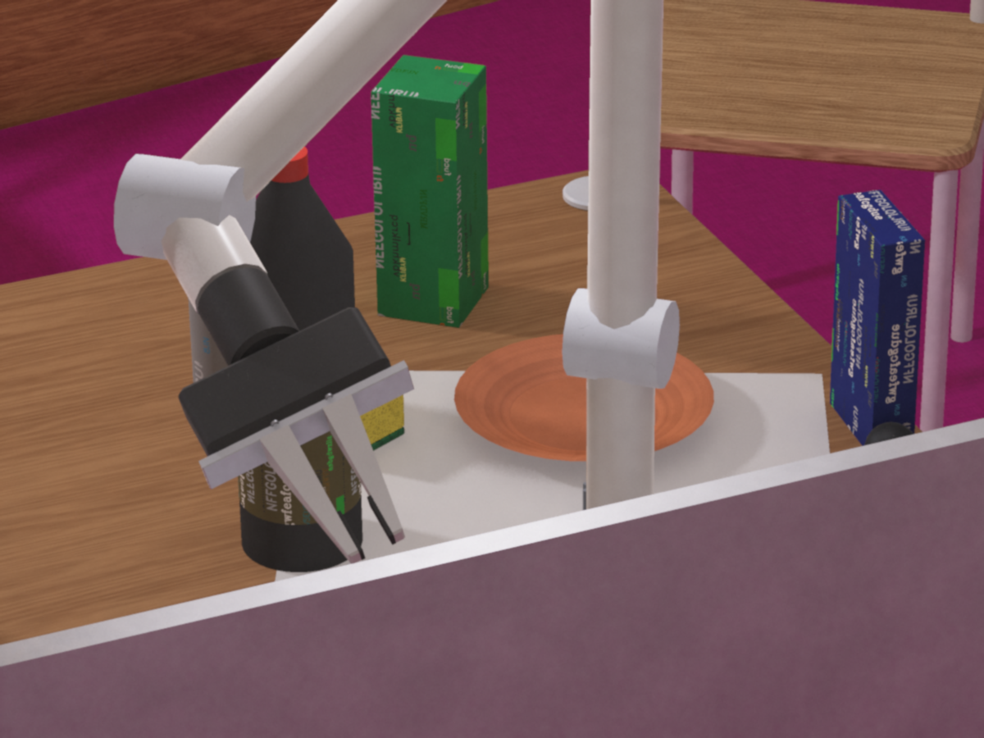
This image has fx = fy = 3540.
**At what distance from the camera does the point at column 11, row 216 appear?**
5.06 metres.

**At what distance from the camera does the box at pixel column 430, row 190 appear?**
2.79 metres.

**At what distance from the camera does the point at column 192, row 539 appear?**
2.57 metres.

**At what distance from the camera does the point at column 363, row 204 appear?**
5.08 metres.

